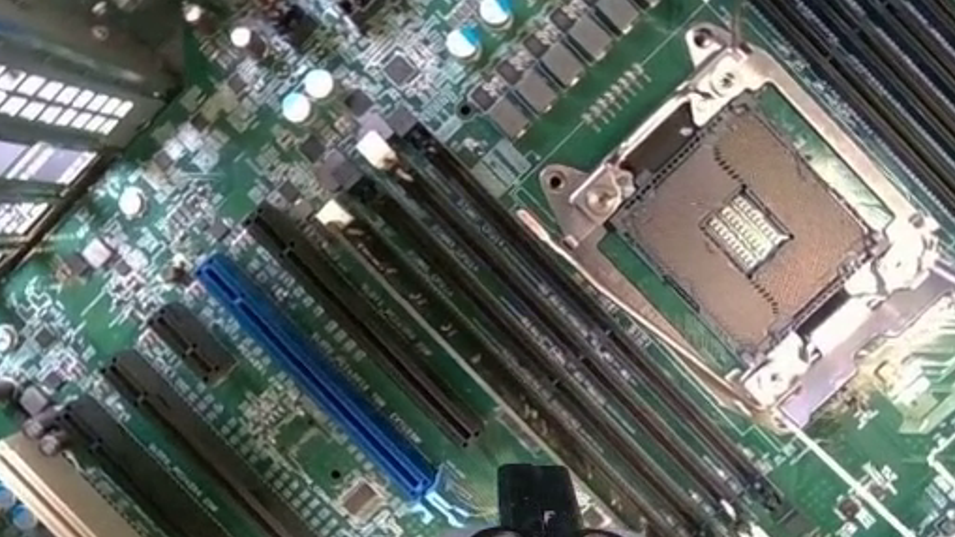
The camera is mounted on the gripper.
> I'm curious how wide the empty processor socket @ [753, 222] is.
5.9 centimetres wide.
